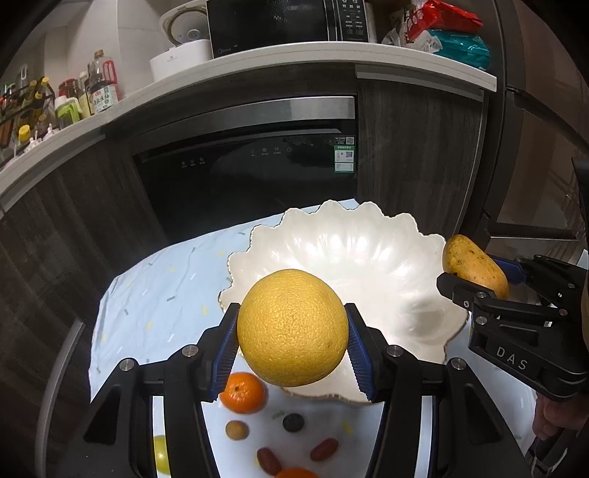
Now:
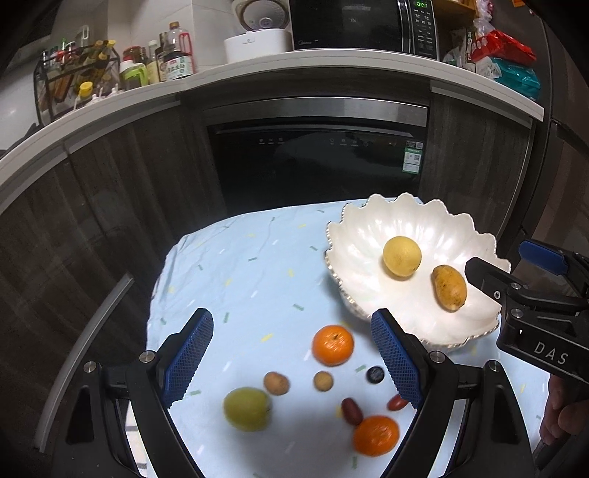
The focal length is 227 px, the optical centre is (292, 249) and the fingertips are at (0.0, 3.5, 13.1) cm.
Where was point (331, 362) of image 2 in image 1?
[243, 410]
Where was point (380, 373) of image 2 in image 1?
[298, 421]
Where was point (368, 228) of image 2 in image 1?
[287, 248]
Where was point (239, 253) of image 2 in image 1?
[160, 292]
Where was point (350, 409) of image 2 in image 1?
[266, 459]
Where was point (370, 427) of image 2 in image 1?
[289, 477]
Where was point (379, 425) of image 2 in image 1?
[299, 477]
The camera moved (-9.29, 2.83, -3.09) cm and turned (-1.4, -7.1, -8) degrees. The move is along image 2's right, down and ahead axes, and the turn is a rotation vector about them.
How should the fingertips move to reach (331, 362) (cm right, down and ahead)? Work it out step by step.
Match in image 1: (243, 410)
Lens distortion: too large to triangulate
Estimated depth: about 21.7 cm
Right of the camera: about 4.2 cm
Down from the camera: about 12.0 cm
From the fingertips = (right, down, depth) - fingertips = (4.2, 12.0, 21.7) - (0.0, 3.5, 13.1) = (4.2, 8.5, 8.6) cm
Would the fingertips close on that exact spot? no
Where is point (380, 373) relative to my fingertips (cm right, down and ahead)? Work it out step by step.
Match in image 1: (298, 421)
Lens distortion: too large to triangulate
Estimated depth: about 20.6 cm
Right of the camera: about 9.6 cm
Down from the camera: about 13.4 cm
From the fingertips = (right, down, depth) - fingertips = (9.6, 13.4, 20.6) - (0.0, 3.5, 13.1) = (9.6, 9.9, 7.5) cm
Would the fingertips close on that exact spot? no
